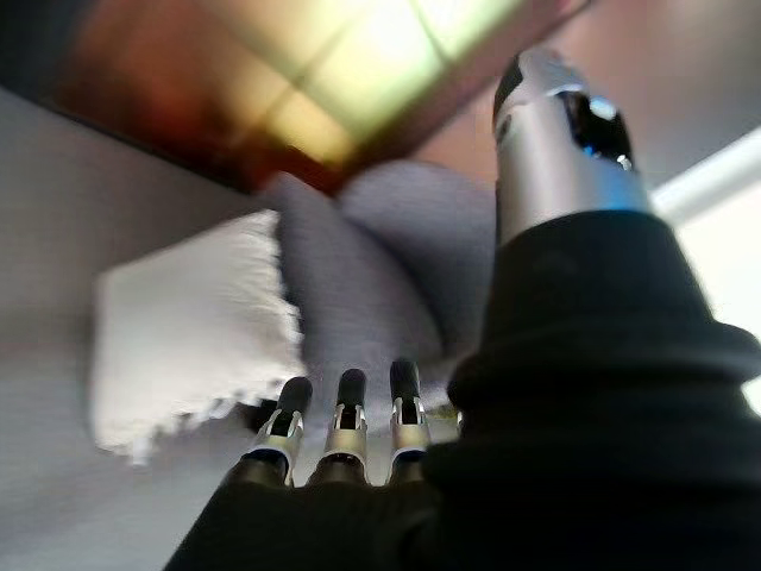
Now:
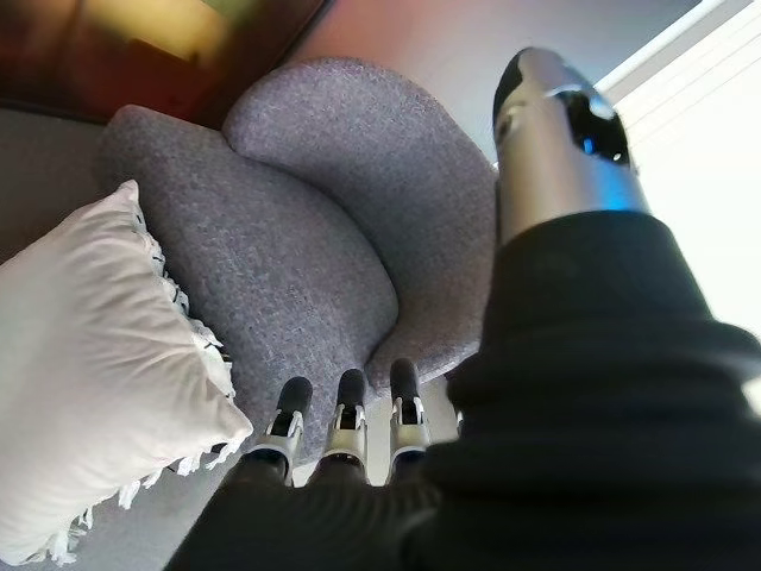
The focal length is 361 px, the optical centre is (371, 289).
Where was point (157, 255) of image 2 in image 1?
[277, 254]
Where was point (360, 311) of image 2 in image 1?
[407, 342]
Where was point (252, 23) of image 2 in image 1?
[371, 145]
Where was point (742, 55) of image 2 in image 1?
out of view
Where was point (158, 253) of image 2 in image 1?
[278, 254]
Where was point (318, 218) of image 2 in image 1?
[388, 269]
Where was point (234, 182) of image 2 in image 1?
[333, 227]
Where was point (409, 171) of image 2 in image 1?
[471, 251]
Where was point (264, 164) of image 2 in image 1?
[356, 225]
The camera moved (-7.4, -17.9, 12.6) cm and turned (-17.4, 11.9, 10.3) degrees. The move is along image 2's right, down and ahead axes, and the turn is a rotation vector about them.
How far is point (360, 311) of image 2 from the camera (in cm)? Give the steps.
Match in image 1: (407, 342)
Lens distortion: small
Corrected for the turn = (407, 342) rotated by (17.4, -11.9, -10.3) degrees = (331, 231)
Shift in y = 231 - 311 = -80 px
Pixels from centre = 231 - 289 = -58 px
Depth = (focal length × move down - pixels from centre × move ahead) / shift = (361 × (-17.9) - (-58) × 12.6) / (-80) = (-6461.9 - (-730.8)) / (-80) = -5731.1 / (-80) = 71.6 cm
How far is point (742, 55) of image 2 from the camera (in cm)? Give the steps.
Match in image 1: out of view, so can't triangulate
Estimated depth ≈ 118.3 cm
